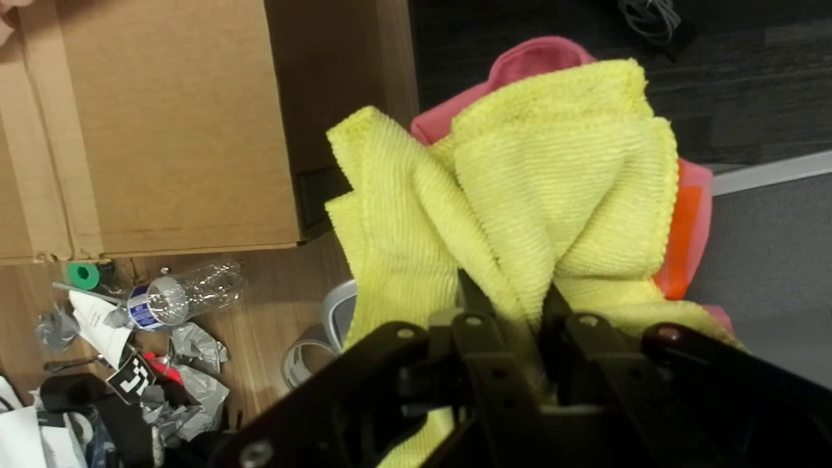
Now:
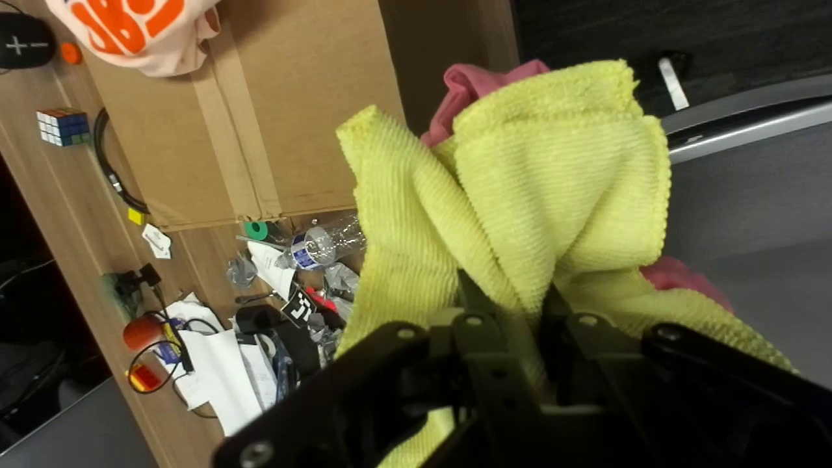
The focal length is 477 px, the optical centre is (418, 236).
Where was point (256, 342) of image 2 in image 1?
[65, 423]
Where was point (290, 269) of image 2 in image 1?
[124, 328]
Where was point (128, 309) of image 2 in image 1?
out of view
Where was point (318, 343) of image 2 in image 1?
[153, 425]
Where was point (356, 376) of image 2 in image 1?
on the gripper
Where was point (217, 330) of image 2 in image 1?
[11, 407]
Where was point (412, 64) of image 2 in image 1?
[301, 81]
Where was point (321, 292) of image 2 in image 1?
[164, 359]
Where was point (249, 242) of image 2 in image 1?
[72, 291]
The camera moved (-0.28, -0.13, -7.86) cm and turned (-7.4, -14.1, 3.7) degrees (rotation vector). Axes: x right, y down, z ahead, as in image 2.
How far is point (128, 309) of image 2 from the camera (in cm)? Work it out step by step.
Same point in image 1: out of view, so can't triangulate
Depth ≈ 110.5 cm
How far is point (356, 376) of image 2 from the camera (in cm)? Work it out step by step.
Same point in image 1: it moves with the camera, so can't triangulate
Depth ≈ 10.2 cm
